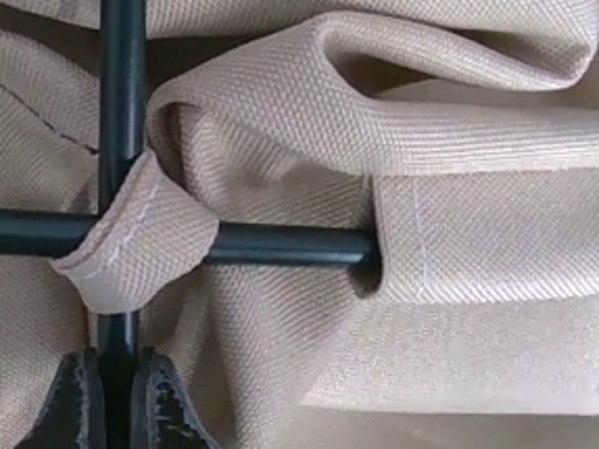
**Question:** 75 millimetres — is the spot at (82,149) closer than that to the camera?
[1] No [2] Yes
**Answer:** [1] No

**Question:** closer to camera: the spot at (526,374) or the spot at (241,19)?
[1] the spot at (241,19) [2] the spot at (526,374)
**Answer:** [1] the spot at (241,19)

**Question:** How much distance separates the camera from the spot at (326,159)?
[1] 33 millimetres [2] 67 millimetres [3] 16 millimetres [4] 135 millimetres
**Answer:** [4] 135 millimetres

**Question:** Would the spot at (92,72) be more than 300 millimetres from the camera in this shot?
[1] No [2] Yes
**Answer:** [1] No

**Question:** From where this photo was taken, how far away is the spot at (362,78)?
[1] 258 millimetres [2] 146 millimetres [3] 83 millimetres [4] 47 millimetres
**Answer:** [2] 146 millimetres

